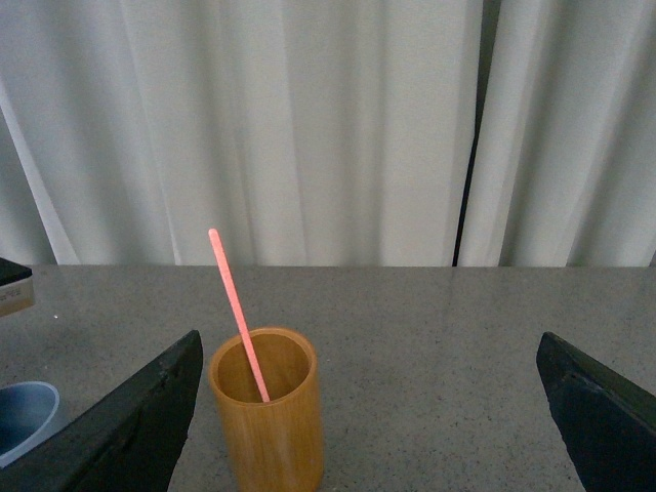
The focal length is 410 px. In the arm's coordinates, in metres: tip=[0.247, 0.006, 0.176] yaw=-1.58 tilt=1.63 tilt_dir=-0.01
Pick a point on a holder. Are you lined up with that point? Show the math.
Holder: pixel (272, 441)
Where the gripper would land, going straight down: below the picture
Offset right in the picture: about -0.051 m
Offset up in the picture: about 0.106 m
Picture right, in the arm's axes = (cos(yaw), sin(yaw)) = (cos(-1.58), sin(-1.58)) = (-0.009, -1.000)
Picture up, in the arm's axes = (-sin(yaw), cos(yaw)) = (1.000, -0.009)
Move = offset right * picture right + offset up * picture up = -0.051 * (-0.009, -1.000) + 0.106 * (1.000, -0.009) = (0.106, 0.050) m
Goal = tip + move = (0.247, 0.006) + (0.106, 0.050) = (0.353, 0.056) m
Distance to move = sqrt(0.106^2 + 0.050^2) = 0.117 m
Lined up (within 0.02 m)? 0.117 >= 0.02, so no
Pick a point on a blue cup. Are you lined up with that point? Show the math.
Blue cup: pixel (21, 414)
Where the gripper would land, going straight down: below the picture
Offset right in the picture: about -0.250 m
Offset up in the picture: about 0.140 m
Picture right, in the arm's axes = (cos(yaw), sin(yaw)) = (cos(-1.58), sin(-1.58)) = (-0.009, -1.000)
Picture up, in the arm's axes = (-sin(yaw), cos(yaw)) = (1.000, -0.009)
Move = offset right * picture right + offset up * picture up = -0.250 * (-0.009, -1.000) + 0.140 * (1.000, -0.009) = (0.142, 0.249) m
Goal = tip + move = (0.247, 0.006) + (0.142, 0.249) = (0.389, 0.255) m
Distance to move = sqrt(0.142^2 + 0.249^2) = 0.287 m
Lined up (within 0.02 m)? 0.287 >= 0.02, so no
